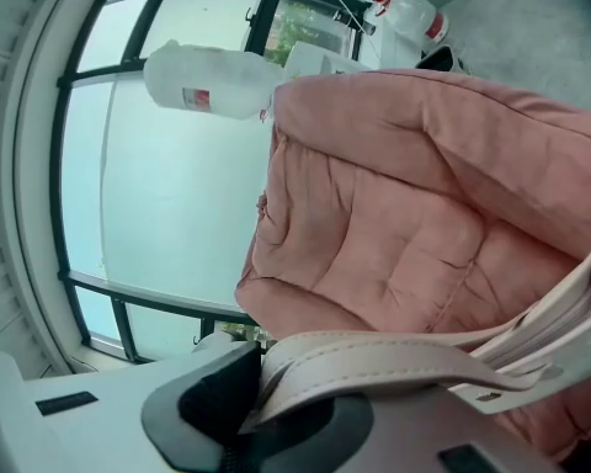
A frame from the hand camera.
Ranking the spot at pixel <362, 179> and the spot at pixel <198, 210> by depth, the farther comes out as the spot at pixel <198, 210>.
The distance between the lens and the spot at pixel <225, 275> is 137.6 centimetres.
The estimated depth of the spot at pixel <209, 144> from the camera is 109.8 centimetres.
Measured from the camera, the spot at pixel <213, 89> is 54.4 centimetres away.
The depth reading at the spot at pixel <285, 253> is 50.9 centimetres.
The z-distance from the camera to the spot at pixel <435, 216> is 35.8 centimetres.
